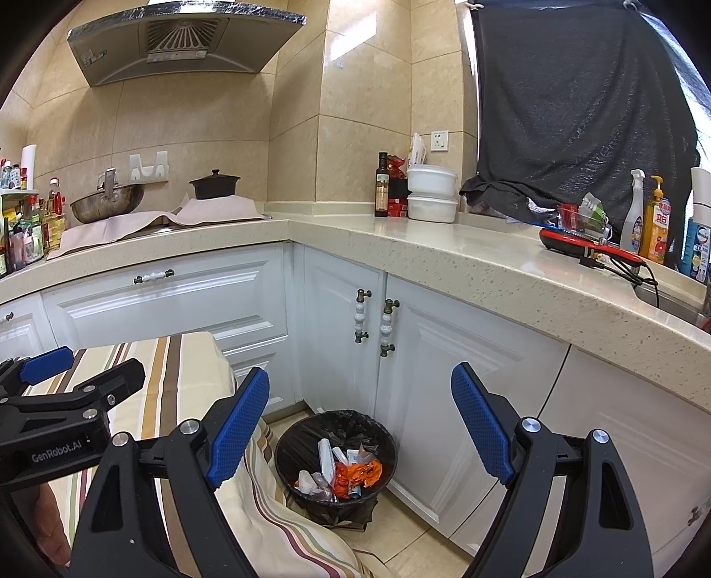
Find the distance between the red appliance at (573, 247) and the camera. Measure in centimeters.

42.8cm

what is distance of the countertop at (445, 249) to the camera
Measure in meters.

0.363m

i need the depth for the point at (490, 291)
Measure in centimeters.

31.2cm

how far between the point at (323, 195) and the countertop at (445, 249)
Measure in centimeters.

63.2cm

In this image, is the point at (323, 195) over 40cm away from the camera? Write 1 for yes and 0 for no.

1

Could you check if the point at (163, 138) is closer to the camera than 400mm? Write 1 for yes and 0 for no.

0

